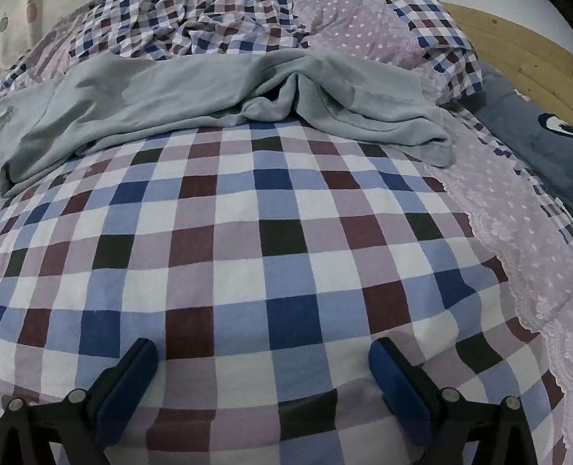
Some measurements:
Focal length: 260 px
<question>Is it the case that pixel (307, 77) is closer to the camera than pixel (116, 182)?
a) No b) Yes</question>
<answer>a</answer>
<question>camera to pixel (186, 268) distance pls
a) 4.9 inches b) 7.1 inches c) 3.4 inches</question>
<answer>a</answer>
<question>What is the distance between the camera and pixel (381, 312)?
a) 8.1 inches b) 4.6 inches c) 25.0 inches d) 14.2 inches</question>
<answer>b</answer>
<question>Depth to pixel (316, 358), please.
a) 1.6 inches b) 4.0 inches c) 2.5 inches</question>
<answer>b</answer>
